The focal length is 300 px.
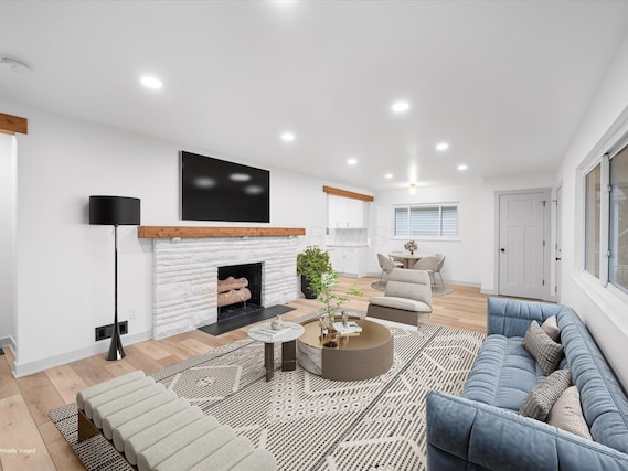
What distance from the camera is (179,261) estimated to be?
12.9 feet

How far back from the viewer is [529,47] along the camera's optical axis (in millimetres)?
1843

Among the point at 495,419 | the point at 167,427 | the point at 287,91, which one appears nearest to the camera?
the point at 495,419

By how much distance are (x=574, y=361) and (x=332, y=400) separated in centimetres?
161

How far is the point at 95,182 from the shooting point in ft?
10.7

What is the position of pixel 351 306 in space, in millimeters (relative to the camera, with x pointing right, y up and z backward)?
(655, -1228, -5283)

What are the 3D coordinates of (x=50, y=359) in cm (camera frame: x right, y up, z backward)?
(-256, -120, -297)

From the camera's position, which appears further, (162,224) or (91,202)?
(162,224)

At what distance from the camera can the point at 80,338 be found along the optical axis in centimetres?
317

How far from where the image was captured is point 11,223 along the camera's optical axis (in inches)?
136

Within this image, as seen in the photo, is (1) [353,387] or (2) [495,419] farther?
(1) [353,387]

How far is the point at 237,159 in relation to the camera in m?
4.74

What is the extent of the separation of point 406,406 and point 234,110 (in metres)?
2.95

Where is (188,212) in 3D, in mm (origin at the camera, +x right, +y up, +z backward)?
(-1681, 310, -4083)

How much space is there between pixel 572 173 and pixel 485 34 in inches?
111

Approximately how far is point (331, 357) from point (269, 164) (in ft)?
11.5

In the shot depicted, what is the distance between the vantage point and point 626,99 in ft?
5.59

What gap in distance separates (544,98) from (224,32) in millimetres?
2600

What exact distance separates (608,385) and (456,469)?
806 mm

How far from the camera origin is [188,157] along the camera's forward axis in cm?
407

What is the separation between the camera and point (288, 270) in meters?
5.58

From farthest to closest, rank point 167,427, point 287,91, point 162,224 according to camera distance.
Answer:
1. point 162,224
2. point 287,91
3. point 167,427

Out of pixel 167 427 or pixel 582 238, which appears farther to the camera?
pixel 582 238
